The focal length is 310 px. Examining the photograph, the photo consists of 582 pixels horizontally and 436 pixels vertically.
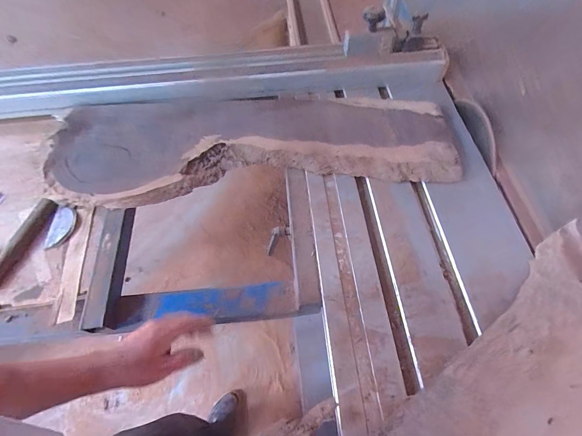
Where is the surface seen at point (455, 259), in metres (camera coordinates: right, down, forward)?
(0.299, 0.076, 0.559)

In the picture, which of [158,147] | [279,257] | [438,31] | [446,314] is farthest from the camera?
[279,257]

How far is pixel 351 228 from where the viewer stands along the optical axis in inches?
22.34

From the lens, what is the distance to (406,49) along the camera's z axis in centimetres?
72.0

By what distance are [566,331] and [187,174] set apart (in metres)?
0.664

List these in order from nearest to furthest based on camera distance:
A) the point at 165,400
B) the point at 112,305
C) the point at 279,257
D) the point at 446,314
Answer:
the point at 446,314, the point at 112,305, the point at 165,400, the point at 279,257

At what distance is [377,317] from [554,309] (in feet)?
0.824

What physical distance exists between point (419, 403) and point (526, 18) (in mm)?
1074

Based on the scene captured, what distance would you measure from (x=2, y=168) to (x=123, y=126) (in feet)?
0.938

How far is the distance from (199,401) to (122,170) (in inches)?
36.72

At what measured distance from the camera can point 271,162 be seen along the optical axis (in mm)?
650

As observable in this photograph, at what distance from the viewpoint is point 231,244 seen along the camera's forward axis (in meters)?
1.493

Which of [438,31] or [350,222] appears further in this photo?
[438,31]

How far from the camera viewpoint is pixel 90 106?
0.710 m

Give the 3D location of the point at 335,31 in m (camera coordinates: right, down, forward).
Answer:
(0.172, -0.727, 1.192)

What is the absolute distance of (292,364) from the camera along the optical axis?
3.966ft

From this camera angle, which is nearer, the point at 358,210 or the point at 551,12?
the point at 358,210

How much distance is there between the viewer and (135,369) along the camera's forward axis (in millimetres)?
389

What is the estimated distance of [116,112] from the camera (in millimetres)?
709

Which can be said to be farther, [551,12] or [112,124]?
[551,12]

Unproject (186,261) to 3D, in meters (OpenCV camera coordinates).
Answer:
(-0.491, 0.203, 1.448)

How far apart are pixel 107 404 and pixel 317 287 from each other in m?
1.117

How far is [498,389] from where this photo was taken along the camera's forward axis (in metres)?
0.401
